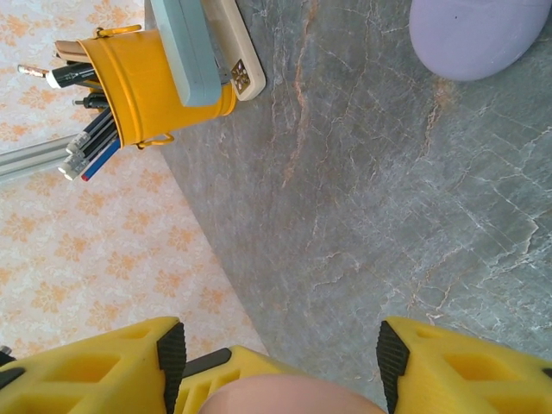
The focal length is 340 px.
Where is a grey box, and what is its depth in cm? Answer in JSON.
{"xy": [193, 47], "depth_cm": 25.2}
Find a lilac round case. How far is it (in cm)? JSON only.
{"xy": [479, 34], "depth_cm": 12.2}
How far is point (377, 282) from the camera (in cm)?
26.3
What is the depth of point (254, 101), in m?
0.308
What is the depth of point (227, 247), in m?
0.556
